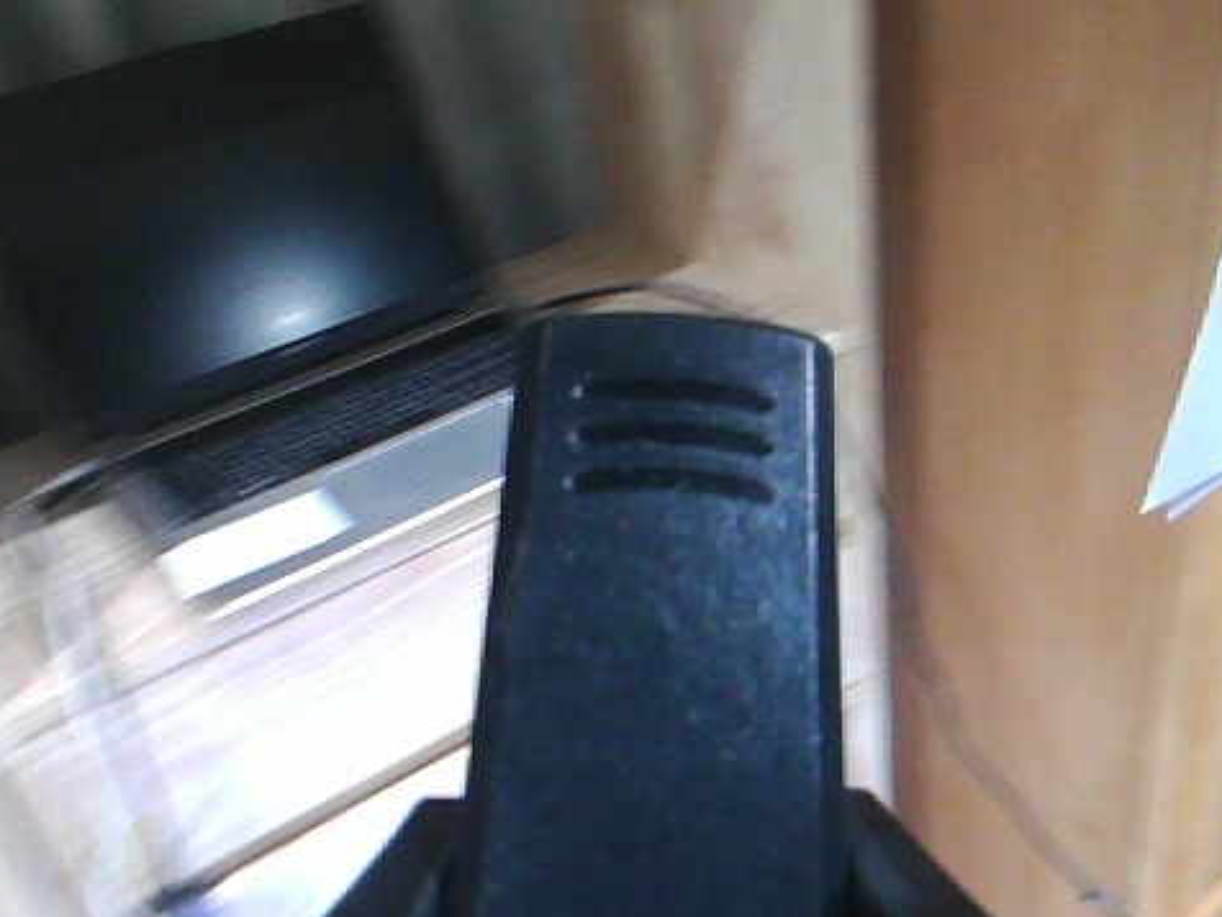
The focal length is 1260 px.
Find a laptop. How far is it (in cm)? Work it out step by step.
Position in the image: (216, 229)
Endpoints: (34, 394), (452, 209)
Apparent size = √((452 - 34)² + (394 - 209)²) = 457 px
Real size ≈ 31.0 cm
Distance from the camera = focal length · real size / apparent size = 1260 · 31.0 / 457 = 85.5 cm
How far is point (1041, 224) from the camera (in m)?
0.847
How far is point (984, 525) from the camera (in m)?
1.019
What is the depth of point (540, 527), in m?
0.112
